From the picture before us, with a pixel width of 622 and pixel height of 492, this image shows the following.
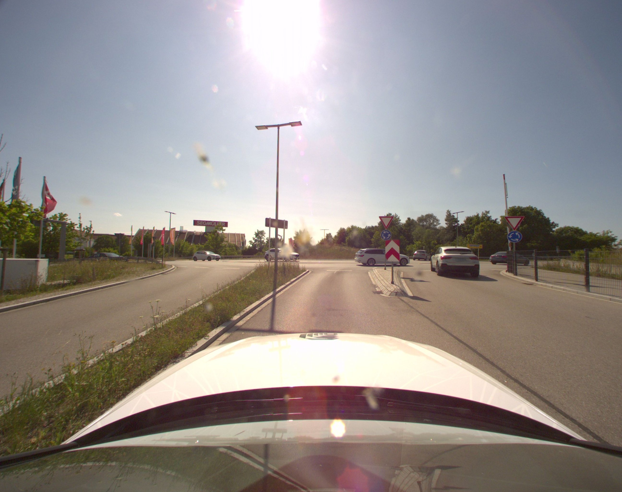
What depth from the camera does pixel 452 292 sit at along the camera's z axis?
24.7ft

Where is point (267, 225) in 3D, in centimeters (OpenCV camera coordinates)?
(-276, -107, 1338)

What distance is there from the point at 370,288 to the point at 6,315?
9505 mm

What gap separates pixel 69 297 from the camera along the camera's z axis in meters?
7.33

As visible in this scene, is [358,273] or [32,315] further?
[358,273]

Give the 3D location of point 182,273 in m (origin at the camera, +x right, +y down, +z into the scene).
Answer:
(-7.83, 1.65, 13.75)

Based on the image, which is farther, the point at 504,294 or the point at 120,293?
the point at 120,293

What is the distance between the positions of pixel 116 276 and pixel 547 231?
79255 millimetres

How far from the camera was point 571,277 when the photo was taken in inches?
470

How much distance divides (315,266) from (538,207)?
227ft

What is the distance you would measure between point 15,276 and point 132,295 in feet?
33.7

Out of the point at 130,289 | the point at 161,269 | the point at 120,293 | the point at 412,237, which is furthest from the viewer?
the point at 412,237

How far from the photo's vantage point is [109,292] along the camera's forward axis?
7.98 m

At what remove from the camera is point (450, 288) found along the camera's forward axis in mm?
8242

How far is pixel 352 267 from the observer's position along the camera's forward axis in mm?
16665

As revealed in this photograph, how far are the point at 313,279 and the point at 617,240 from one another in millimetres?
74959

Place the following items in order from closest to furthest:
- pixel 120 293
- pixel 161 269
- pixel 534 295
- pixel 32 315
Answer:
pixel 32 315
pixel 534 295
pixel 120 293
pixel 161 269

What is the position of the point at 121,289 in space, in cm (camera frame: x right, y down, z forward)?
(-713, 162, 854)

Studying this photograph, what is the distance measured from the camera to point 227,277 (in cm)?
1157

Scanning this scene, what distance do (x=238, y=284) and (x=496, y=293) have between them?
8.21 meters

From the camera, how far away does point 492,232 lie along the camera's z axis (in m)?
49.7

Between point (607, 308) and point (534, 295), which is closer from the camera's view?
point (607, 308)

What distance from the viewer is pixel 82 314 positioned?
211 inches
